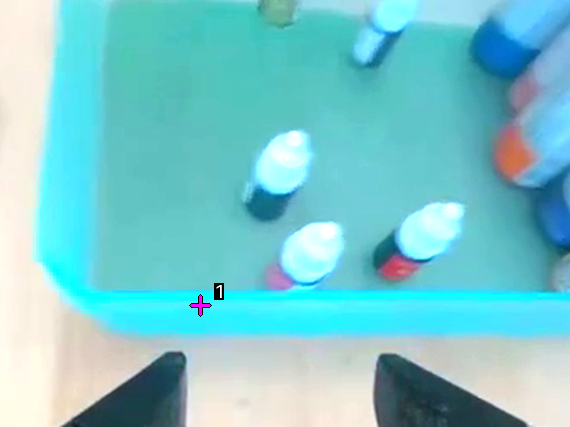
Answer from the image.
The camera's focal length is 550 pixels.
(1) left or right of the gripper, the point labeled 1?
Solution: Left.
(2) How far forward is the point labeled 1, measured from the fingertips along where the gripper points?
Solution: 50 mm.
